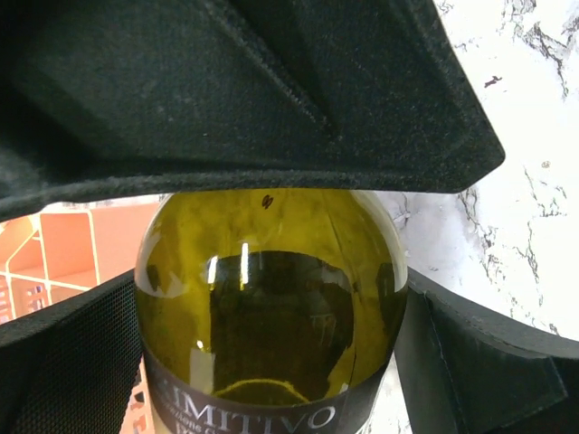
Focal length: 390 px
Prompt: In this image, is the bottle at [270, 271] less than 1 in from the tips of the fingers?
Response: no

